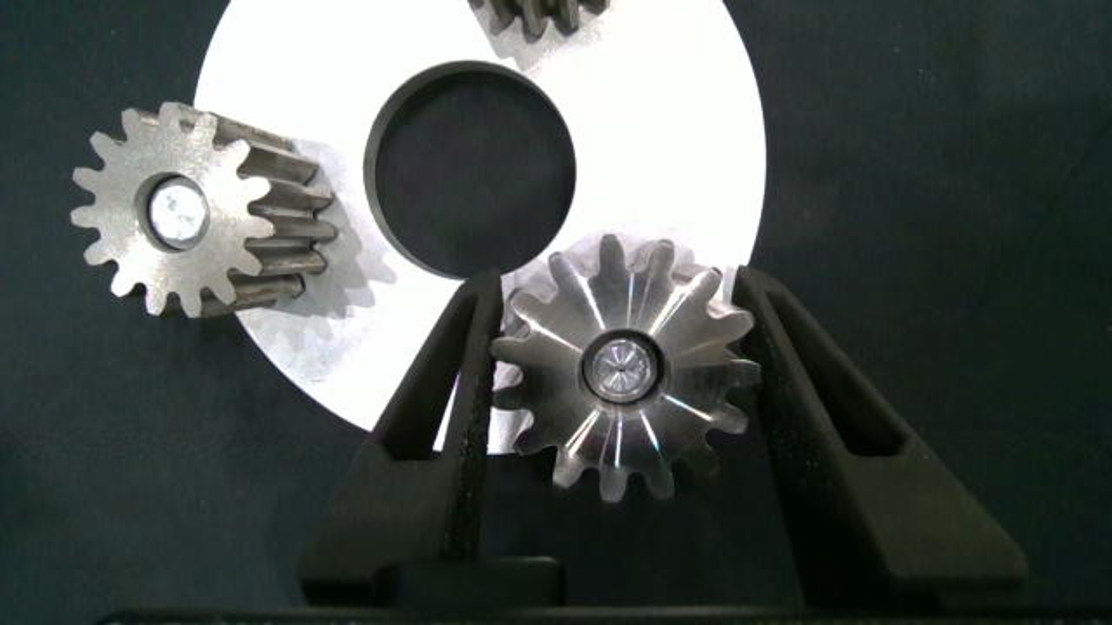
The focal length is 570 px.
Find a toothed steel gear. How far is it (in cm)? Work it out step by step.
Location: (205, 207)
Opposite edges: (169, 311), (232, 120)
Span in the image = sqrt((232 - 169)^2 + (311 - 120)^2) = 201 px
True span: about 4.1 cm
Distance = focal length * true span / span in the image = 570 * 4.1 / 201 = 11.6 cm
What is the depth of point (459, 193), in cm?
13.9
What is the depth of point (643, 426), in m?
0.101
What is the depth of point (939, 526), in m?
0.067
